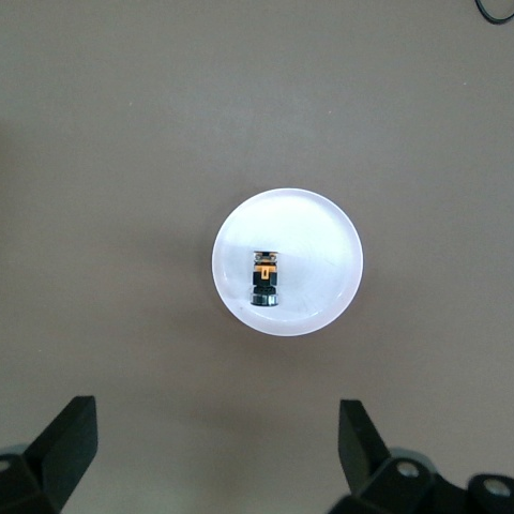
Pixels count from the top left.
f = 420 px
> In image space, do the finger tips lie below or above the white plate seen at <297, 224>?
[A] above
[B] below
B
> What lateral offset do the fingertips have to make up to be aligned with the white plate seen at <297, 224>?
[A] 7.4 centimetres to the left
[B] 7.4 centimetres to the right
B
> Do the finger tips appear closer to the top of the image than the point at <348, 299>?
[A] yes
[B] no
B
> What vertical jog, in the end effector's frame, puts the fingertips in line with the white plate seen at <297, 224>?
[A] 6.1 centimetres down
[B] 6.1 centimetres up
B
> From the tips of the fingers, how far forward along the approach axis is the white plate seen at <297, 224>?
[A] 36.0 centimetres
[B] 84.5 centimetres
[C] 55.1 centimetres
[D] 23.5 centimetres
A
